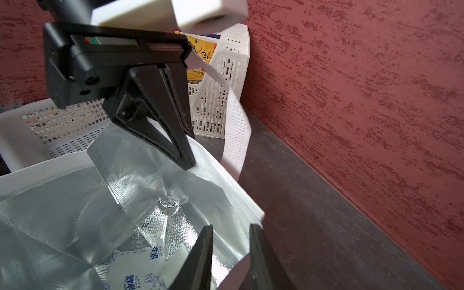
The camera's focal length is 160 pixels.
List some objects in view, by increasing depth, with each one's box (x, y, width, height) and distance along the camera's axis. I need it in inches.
1. white packet: [104, 239, 61, 51], 11.2 in
2. white plastic basket: [188, 24, 62, 115], 15.7 in
3. yellow snack package: [175, 31, 42, 50], 22.0 in

